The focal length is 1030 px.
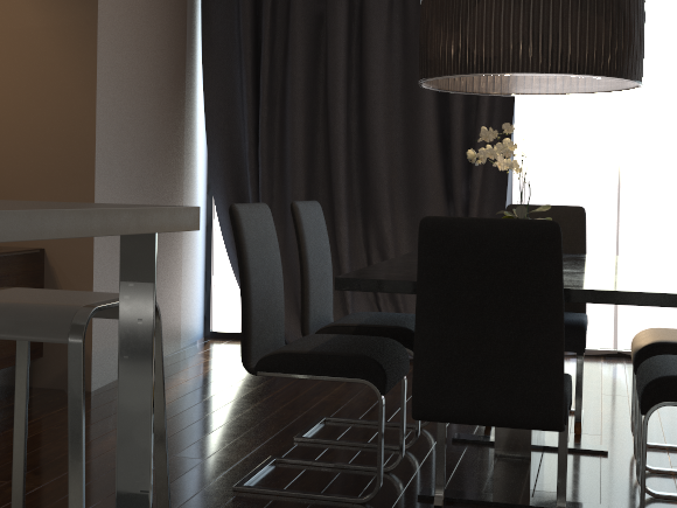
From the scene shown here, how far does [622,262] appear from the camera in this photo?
4.05 m

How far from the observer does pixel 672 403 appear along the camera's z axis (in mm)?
3116

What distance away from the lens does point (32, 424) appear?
14.3ft

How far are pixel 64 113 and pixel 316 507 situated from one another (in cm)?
255

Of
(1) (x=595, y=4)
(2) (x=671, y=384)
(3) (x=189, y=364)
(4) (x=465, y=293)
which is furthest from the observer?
(3) (x=189, y=364)

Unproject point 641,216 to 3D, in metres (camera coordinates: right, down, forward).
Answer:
(1.85, -0.23, 6.24)

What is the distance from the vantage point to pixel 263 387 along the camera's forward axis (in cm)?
524

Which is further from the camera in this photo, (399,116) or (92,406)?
(399,116)

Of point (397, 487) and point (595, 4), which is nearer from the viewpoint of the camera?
point (595, 4)

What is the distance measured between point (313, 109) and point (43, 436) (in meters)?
2.93

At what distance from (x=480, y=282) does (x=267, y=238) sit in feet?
3.81

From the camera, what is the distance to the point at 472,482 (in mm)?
3651

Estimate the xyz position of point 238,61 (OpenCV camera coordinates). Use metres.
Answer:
(-0.63, -1.23, 6.51)

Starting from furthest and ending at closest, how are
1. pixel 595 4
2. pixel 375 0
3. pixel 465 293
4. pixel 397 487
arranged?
1. pixel 375 0
2. pixel 397 487
3. pixel 595 4
4. pixel 465 293

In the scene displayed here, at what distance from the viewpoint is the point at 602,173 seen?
20.6ft

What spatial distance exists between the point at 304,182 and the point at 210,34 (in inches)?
45.0

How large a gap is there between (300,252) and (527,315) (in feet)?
5.19

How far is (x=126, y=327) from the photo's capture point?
178cm

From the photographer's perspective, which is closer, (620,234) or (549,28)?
(549,28)

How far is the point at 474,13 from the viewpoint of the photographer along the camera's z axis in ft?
11.1

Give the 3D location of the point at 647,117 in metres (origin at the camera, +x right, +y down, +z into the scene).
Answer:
(1.88, -0.83, 6.20)

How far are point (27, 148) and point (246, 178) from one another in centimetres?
180

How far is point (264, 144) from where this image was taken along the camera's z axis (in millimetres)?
6369
